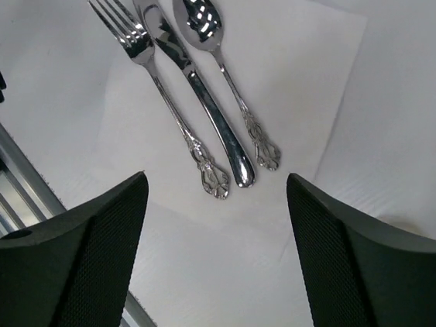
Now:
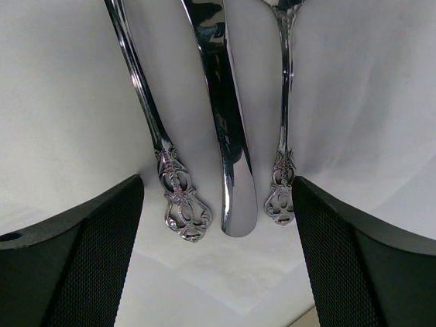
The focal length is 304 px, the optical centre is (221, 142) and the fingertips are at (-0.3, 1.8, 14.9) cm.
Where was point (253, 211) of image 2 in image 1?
[249, 164]
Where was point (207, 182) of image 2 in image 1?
[217, 151]
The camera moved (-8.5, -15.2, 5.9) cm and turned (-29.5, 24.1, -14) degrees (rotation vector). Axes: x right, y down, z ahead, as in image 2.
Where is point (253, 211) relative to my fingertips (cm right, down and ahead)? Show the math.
Same point in image 1: (249, 164)
Lens distortion: small
With the camera's turn undone = (249, 164) rotated by (29.5, -24.1, 14) degrees = (126, -17)
Shift in y = -17 - 211 = -228 px
Pixels from centre = -17 - 142 = -159 px
Depth = (focal length * move down - pixels from centre * move ahead) / shift = (304 * (-15.2) - (-159) * 5.9) / (-228) = (-4620.8 - (-938.1)) / (-228) = -3682.7 / (-228) = 16.2 cm
Right of the camera = (x - centre x) * depth / focal length = (253 - 221) * 16.2 / 304 = 1.7 cm
Down from the camera = (y - centre y) * depth / focal length = (211 - 142) * 16.2 / 304 = 3.7 cm
Offset = (right, down, depth) - fingertips = (1.7, 3.7, 16.2) - (-0.3, 1.8, 14.9) = (2.0, 1.9, 1.3) cm
Between the fingers? no
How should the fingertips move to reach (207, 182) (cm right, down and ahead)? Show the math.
Same point in image 1: (217, 151)
Lens distortion: small
With the camera's turn undone = (217, 151) rotated by (29.5, -24.1, 14) degrees = (88, -49)
Shift in y = -49 - 182 = -231 px
Pixels from centre = -49 - 142 = -191 px
Depth = (focal length * move down - pixels from centre * move ahead) / shift = (304 * (-15.2) - (-191) * 5.9) / (-231) = (-4620.8 - (-1126.9)) / (-231) = -3493.9 / (-231) = 15.1 cm
Right of the camera = (x - centre x) * depth / focal length = (207 - 221) * 15.1 / 304 = -0.7 cm
Down from the camera = (y - centre y) * depth / focal length = (182 - 142) * 15.1 / 304 = 2.0 cm
Offset = (right, down, depth) - fingertips = (-0.7, 2.0, 15.1) - (-0.3, 1.8, 14.9) = (-0.4, 0.2, 0.2) cm
Between the fingers? yes
